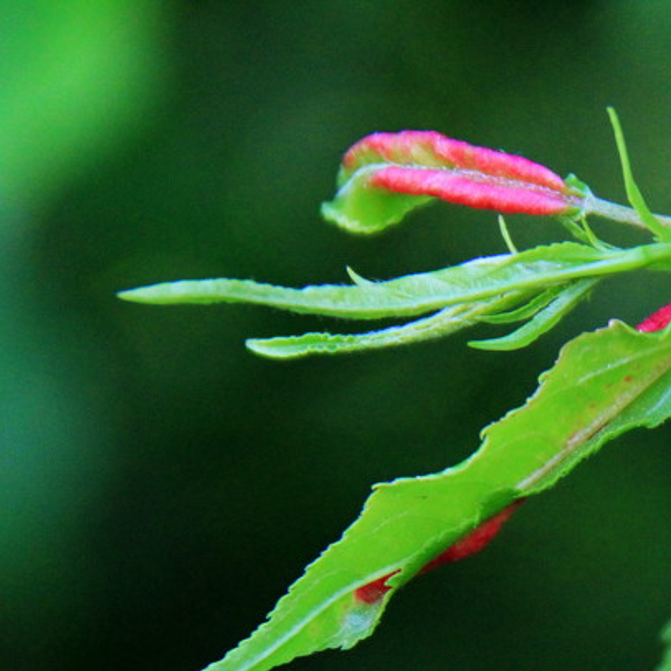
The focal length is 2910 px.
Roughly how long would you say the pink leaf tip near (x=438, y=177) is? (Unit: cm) 1.3 centimetres.
